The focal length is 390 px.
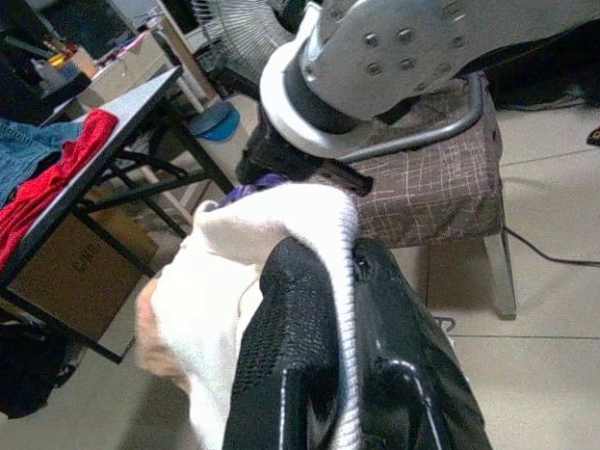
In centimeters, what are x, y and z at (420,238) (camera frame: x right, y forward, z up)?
(22.1, 72.0, -2.6)

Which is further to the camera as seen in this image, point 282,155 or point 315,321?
point 282,155

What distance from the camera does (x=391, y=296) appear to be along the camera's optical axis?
0.07 metres

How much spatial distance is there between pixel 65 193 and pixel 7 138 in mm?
225

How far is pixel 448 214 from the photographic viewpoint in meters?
0.67

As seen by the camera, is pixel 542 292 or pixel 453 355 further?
pixel 542 292

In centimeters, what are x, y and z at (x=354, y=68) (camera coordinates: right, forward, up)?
(2.1, 15.3, 6.1)

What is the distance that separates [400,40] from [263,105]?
0.276 feet

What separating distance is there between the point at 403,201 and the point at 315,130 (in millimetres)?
513

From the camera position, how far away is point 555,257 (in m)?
0.87

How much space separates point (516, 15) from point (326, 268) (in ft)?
0.40

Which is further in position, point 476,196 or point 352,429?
point 476,196

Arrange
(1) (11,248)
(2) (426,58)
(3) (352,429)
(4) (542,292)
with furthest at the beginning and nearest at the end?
(4) (542,292) > (1) (11,248) > (2) (426,58) > (3) (352,429)

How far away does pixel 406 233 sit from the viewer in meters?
0.72

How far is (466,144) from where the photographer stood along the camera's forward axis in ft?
2.26

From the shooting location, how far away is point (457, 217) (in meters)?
0.67

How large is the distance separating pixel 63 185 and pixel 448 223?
649mm

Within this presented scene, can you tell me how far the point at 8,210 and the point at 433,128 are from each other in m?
0.73

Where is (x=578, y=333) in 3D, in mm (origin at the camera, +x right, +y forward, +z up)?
(559, 780, -219)

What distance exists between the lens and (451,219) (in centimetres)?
67.4

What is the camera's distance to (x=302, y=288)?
0.07 meters

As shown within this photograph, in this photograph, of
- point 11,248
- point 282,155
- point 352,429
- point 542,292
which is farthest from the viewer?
point 542,292

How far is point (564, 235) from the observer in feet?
2.93
